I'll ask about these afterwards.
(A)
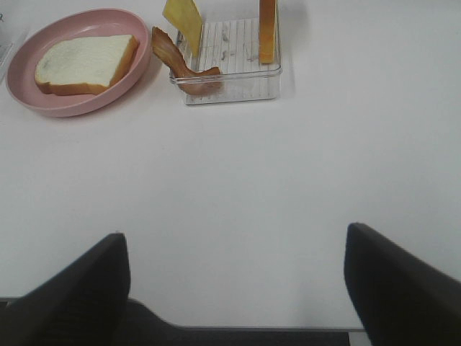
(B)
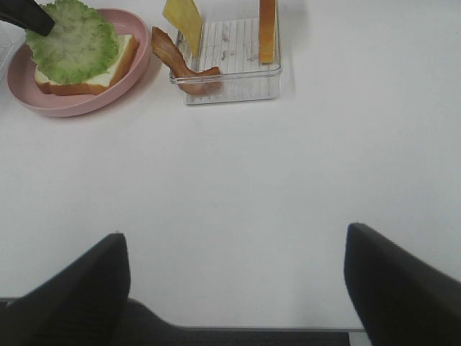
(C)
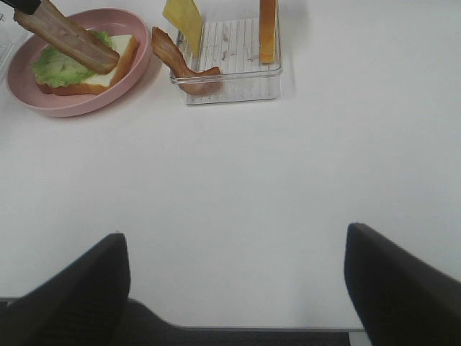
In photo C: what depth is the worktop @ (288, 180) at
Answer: Approximately 0.378 meters.
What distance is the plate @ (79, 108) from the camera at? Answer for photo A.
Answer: Approximately 0.453 meters.
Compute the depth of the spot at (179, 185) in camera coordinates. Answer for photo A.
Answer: 0.394 meters from the camera.
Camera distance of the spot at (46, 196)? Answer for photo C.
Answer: I'd estimate 0.410 meters.
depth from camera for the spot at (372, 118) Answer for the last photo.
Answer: 0.411 meters or so.
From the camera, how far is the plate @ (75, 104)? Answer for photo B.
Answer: Its depth is about 0.447 meters.
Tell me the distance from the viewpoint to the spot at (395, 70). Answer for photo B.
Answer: Around 0.447 meters.
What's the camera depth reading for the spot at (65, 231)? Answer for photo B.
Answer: Around 0.381 meters.
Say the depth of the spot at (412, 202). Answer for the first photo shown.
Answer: I'd say 0.347 meters.
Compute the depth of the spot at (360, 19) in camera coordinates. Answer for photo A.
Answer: I'd say 0.511 meters.
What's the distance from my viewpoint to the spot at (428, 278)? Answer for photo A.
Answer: The spot at (428, 278) sits about 0.083 meters away.
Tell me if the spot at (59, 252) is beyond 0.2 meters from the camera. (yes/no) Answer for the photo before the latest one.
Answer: Yes
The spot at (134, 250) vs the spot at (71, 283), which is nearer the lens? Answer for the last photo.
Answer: The nearer one is the spot at (71, 283).
